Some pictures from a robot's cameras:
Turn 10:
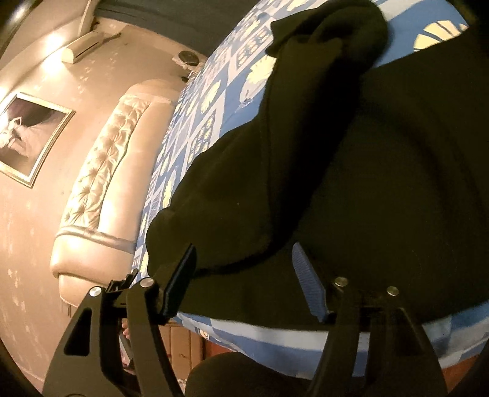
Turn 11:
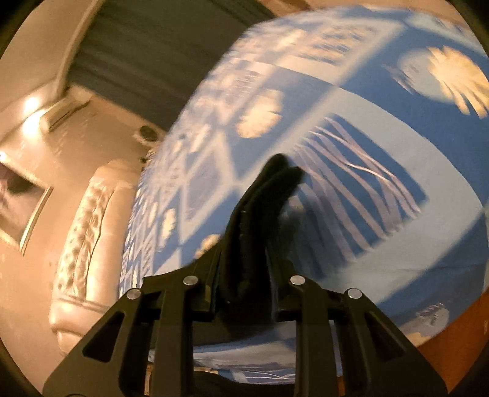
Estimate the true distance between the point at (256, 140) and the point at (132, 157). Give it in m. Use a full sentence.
The point at (256, 140) and the point at (132, 157) sit about 2.528m from each other.
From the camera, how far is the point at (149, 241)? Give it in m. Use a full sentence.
The camera is separated from the point at (149, 241) by 0.655m.
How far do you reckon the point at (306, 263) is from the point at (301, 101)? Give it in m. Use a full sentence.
Measured point to point, the point at (306, 263) and the point at (301, 101) are 0.248m apart.
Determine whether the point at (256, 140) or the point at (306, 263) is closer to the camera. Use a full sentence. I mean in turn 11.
Between the point at (256, 140) and the point at (306, 263), the lens is nearest to the point at (306, 263).
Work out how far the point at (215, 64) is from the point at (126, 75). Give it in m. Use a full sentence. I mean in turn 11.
The Euclidean distance from the point at (215, 64) to the point at (126, 75) measures 1.464m.
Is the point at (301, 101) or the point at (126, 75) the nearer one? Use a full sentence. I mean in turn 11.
Between the point at (301, 101) and the point at (126, 75), the one more in the foreground is the point at (301, 101).
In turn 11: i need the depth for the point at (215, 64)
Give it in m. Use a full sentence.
Measured from the camera, the point at (215, 64) is 2.278m away.
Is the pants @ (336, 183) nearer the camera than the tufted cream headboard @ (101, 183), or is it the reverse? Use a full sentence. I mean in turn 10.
Comparing how far the pants @ (336, 183) and the tufted cream headboard @ (101, 183) are from the camera, the nearer is the pants.
